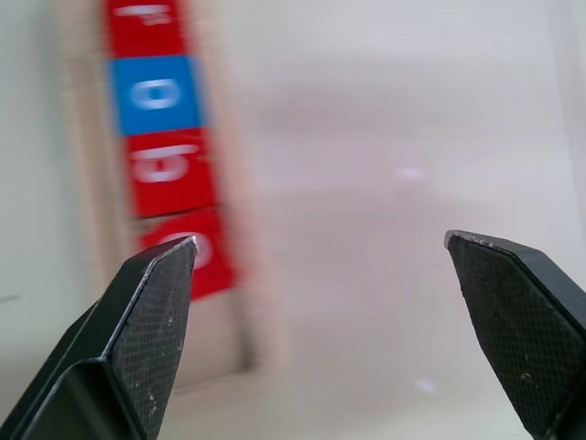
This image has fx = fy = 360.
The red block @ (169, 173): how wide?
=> 3.0 centimetres
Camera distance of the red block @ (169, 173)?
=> 13.7 centimetres
